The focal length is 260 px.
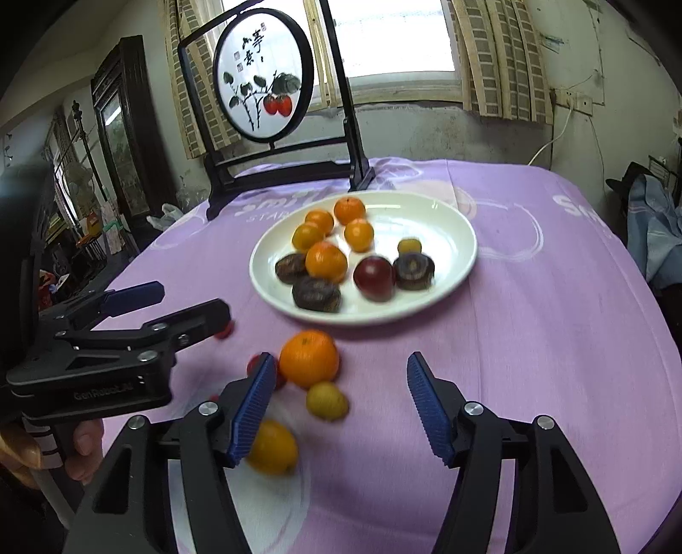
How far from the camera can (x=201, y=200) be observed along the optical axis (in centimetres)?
136.1

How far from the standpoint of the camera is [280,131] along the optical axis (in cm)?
41.8

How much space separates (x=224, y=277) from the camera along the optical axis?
0.334 meters

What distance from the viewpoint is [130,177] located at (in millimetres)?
1154

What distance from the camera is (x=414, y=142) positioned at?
91.8 centimetres

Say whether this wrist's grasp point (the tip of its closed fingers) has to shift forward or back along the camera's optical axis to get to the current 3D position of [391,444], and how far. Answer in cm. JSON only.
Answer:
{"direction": "forward", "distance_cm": 2.4}

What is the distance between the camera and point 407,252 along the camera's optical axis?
257mm

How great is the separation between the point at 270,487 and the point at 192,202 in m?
1.667

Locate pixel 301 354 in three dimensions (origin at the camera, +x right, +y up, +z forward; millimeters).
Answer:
(-29, -46, 183)

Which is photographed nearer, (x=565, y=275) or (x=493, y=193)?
(x=565, y=275)

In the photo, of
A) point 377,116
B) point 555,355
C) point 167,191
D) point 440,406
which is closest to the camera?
point 440,406

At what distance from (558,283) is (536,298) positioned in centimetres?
4.2

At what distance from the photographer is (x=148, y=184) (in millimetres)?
1144

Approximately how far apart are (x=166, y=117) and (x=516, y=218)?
176.0 cm

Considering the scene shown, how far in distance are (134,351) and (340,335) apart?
17.8 cm

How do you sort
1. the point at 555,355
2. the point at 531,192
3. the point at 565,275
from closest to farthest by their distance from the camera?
the point at 555,355 → the point at 565,275 → the point at 531,192

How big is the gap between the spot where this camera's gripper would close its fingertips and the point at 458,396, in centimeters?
6.1

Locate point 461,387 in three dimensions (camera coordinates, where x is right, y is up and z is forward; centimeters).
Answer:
(8.8, -7.2, 17.1)

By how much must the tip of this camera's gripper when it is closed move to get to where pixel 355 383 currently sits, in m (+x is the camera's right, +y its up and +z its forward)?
(0.009, -0.035, 0.066)

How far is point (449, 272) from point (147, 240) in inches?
76.33

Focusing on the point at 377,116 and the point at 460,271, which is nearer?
the point at 460,271

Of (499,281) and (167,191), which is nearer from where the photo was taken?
(499,281)

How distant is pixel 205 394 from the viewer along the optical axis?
20.5 centimetres

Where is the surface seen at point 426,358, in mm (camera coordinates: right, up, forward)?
(67, -54, 198)

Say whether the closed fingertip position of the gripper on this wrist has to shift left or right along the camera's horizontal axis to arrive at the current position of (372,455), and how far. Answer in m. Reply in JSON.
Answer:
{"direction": "right", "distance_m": 0.019}

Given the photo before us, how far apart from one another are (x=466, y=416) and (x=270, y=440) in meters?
0.122

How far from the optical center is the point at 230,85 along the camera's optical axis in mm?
396
